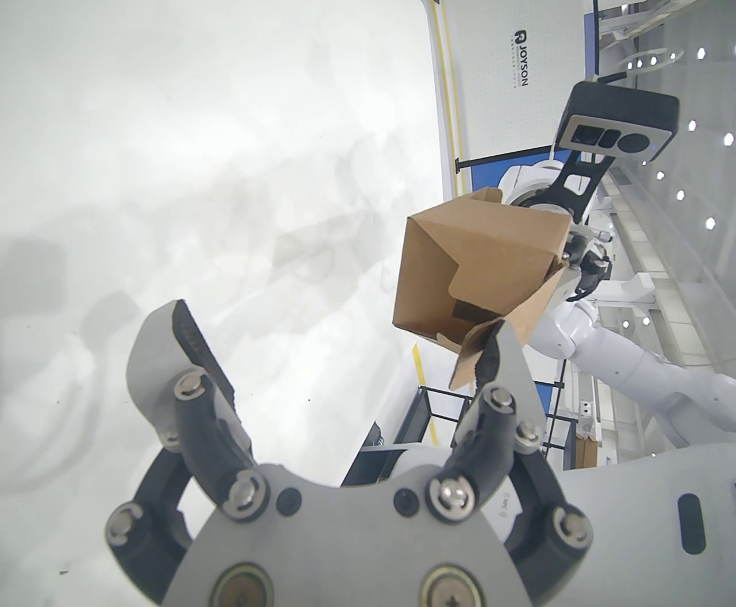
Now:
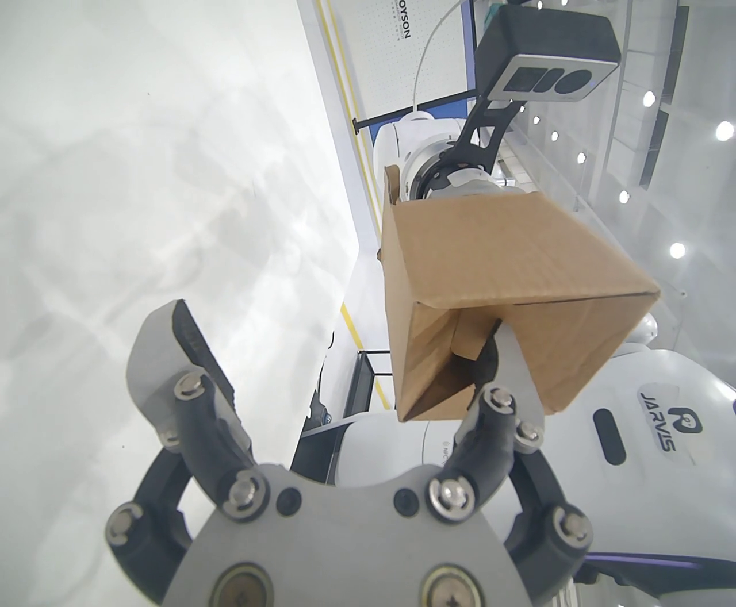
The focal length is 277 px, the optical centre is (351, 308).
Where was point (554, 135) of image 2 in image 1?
[680, 194]
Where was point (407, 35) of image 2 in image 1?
[524, 84]
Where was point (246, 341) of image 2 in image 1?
[344, 341]
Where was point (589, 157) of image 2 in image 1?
[719, 224]
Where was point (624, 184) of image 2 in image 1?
out of view
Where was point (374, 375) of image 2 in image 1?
[430, 414]
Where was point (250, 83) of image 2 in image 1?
[387, 130]
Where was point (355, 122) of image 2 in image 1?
[458, 162]
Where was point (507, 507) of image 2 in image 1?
hidden
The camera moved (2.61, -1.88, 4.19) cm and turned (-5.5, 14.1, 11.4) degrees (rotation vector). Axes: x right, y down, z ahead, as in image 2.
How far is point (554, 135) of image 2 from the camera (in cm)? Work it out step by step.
In image 1: (680, 194)
Lens distortion: too large to triangulate
Estimated depth ≈ 485.5 cm
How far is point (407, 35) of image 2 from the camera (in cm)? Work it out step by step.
In image 1: (524, 84)
Lens distortion: too large to triangulate
Estimated depth ≈ 211.7 cm
